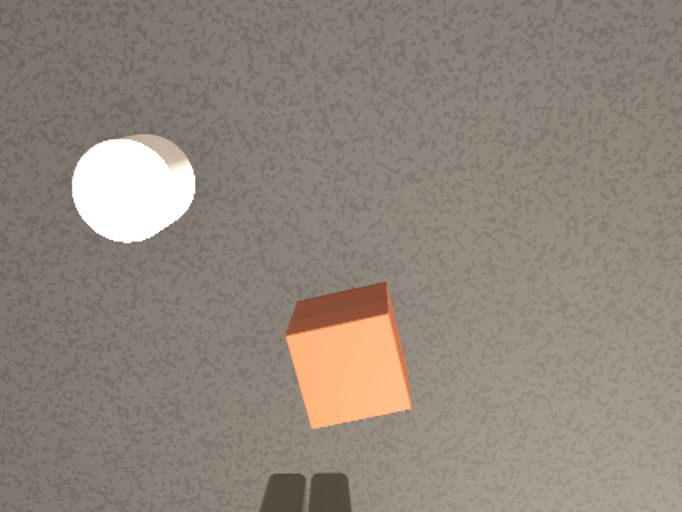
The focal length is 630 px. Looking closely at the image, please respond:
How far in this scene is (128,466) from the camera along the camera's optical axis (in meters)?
0.253

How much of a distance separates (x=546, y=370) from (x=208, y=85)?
16.0cm

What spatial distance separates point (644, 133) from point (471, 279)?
7.7 centimetres

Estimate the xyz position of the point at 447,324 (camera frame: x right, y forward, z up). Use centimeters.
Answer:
(3.9, 23.1, -2.5)

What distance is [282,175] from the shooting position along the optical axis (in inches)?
8.65

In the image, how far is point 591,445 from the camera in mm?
241

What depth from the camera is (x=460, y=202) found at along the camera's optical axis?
219 mm

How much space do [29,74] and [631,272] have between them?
22.2 centimetres

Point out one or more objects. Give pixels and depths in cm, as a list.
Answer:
- cylinder (133,186): 19.9 cm
- cube (348,356): 20.0 cm

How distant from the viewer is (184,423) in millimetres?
247

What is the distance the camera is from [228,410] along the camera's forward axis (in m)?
0.244

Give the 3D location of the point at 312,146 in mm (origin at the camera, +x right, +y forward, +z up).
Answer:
(-10, 216, 38)

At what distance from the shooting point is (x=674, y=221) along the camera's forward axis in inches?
8.54

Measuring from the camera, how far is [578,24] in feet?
0.661

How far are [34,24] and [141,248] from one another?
3.31 inches
